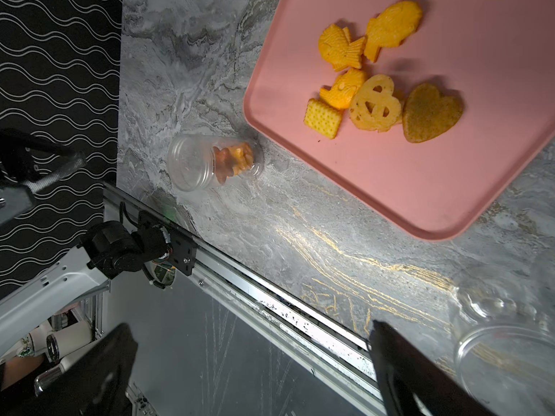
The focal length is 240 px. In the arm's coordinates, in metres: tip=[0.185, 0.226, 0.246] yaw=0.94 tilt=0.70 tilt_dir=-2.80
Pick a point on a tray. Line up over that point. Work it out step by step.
Tray: pixel (481, 138)
Going straight down, the gripper lands at: (370, 230)
Gap right in the image ≈ 0.091 m
Gap up in the image ≈ 0.095 m
Image right, in the arm's axes = (cos(yaw), sin(yaw)) = (cos(0.94), sin(0.94)) = (0.590, 0.808)
Image up, in the arm's axes = (-sin(yaw), cos(yaw)) = (-0.808, 0.590)
Move = gap right · image right + gap up · image up = 0.091 · (0.590, 0.808) + 0.095 · (-0.808, 0.590) = (-0.023, 0.130) m
Goal = tip + move = (0.185, 0.226) + (-0.023, 0.130) = (0.162, 0.356) m
Length of the move = √((-0.023)² + 0.130²) = 0.132 m
Lined up before the move (within 0.02 m)? 0.132 ≥ 0.02, so no
